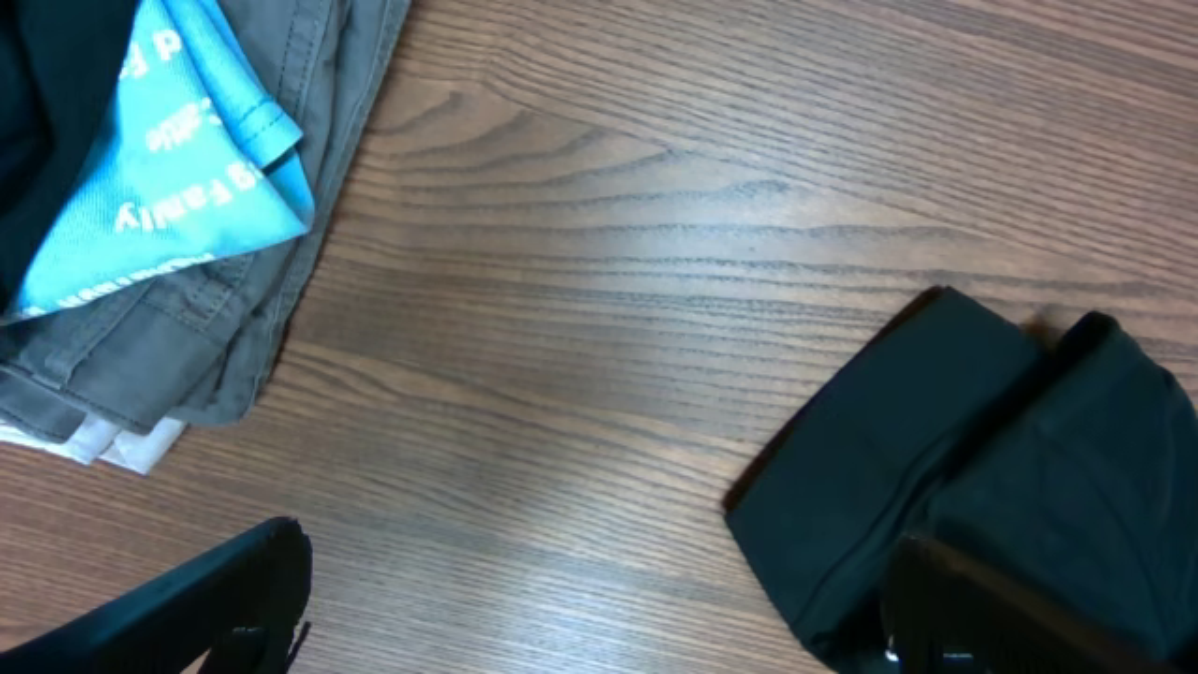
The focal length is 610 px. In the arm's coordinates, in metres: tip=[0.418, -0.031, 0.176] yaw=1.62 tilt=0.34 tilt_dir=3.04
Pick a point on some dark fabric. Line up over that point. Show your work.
Dark fabric: at (64, 36)
Spot straight below the gripper: (577, 364)
Offset right in the image: about -0.143 m
Offset up in the image: about 0.106 m
Image right, in the arm's axes = (cos(yaw), sin(yaw)) = (cos(1.62), sin(1.62)) = (-0.049, 0.999)
Image up, in the arm's axes = (-sin(yaw), cos(yaw)) = (-0.999, -0.049)
Move = offset right * image right + offset up * image up = -0.143 * (-0.049, 0.999) + 0.106 * (-0.999, -0.049) = (-0.099, -0.148) m
Goal = tip + move = (0.418, -0.031) + (-0.099, -0.148) = (0.319, -0.179) m
Length of the move = sqrt((-0.099)^2 + (-0.148)^2) = 0.178 m
Already lined up (within 0.02 m)? 0.178 >= 0.02, so no
